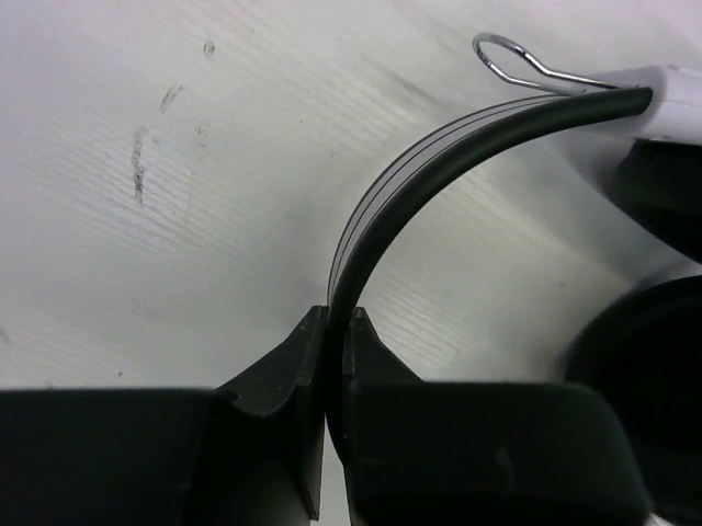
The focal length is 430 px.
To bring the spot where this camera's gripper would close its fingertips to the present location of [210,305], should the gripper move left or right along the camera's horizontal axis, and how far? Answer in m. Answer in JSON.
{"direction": "left", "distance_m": 0.055}

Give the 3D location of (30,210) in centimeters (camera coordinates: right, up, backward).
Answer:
(-12.3, 2.2, -16.1)

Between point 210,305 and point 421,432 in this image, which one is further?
point 210,305

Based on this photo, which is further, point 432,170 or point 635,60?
point 635,60

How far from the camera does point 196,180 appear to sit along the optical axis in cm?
16.6

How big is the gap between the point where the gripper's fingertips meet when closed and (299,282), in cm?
3.8

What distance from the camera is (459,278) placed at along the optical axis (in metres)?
0.191

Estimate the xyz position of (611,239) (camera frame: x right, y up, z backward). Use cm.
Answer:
(11.9, 1.4, -19.6)

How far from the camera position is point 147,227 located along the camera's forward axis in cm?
16.8

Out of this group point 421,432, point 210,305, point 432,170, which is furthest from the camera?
point 210,305

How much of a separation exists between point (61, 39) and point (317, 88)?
9.0 cm

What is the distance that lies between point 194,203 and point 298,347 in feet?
0.302

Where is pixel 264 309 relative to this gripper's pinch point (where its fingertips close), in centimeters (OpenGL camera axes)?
(-3.2, -0.1, -3.4)

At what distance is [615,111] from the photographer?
10.6cm

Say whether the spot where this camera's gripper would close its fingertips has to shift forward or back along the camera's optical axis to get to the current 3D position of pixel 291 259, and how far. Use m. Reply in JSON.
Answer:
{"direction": "forward", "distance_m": 0.030}

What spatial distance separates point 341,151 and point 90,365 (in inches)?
5.44

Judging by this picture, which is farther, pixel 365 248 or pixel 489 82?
pixel 489 82

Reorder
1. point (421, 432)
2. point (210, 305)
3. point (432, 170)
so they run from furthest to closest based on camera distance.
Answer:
point (210, 305)
point (432, 170)
point (421, 432)

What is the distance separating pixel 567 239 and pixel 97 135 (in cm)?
19.9

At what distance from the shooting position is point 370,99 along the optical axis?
0.549 feet

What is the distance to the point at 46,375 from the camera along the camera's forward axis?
17.8 centimetres

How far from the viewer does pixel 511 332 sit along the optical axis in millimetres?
202

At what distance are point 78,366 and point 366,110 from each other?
16.0cm

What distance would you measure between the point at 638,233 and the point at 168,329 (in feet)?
0.708

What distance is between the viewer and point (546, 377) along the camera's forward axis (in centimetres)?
21.0

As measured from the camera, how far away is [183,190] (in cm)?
16.7

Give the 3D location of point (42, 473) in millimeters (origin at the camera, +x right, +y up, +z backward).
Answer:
(-23, -15, -31)
